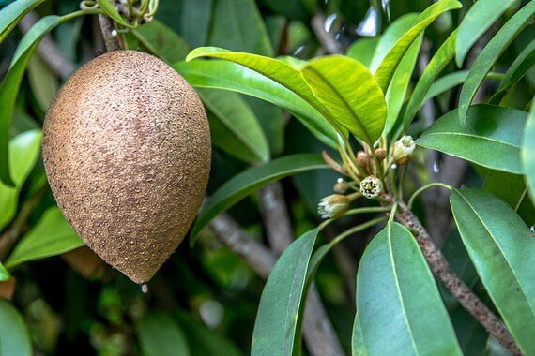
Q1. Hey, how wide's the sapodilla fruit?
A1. Approximately 5.8 cm.

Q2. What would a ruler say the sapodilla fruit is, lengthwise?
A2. Approximately 8.2 cm.

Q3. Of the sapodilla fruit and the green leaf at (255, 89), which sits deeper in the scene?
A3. The green leaf.

